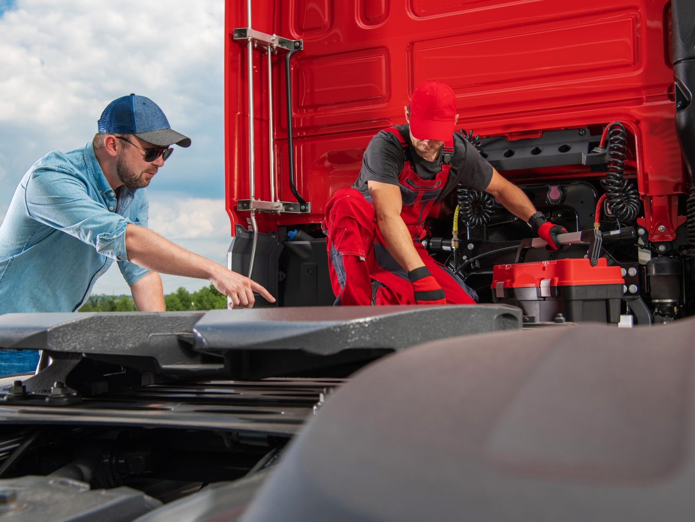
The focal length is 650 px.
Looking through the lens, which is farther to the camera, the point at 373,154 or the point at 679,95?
the point at 373,154

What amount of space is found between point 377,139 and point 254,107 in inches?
28.5

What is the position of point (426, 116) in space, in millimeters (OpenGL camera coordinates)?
(326, 591, -2682)

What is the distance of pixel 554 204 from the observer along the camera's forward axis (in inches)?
114

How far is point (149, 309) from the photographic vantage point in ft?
8.02

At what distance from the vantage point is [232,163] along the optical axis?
124 inches

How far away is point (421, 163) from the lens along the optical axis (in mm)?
3003

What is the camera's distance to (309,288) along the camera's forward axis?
3.28 m

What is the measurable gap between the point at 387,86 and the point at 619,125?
1.06 metres

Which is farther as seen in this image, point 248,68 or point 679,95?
point 248,68

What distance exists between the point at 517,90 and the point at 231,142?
135cm

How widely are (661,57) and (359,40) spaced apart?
1.32 m

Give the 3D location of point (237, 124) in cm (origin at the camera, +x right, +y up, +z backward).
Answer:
(-54, 66, -317)

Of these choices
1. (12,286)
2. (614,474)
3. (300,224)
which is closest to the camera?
(614,474)

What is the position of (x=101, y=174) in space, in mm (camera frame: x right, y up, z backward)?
(-868, 305, -2288)

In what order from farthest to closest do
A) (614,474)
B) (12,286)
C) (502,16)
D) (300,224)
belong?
1. (300,224)
2. (502,16)
3. (12,286)
4. (614,474)

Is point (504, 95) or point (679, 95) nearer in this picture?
point (679, 95)

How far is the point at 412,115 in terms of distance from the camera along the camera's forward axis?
2.74 meters

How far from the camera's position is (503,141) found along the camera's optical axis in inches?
114

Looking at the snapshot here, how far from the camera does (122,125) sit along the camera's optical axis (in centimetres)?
230

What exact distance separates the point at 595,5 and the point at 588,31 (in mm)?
102

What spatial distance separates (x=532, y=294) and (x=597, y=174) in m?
0.61

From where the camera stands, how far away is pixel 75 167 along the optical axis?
2.18 meters
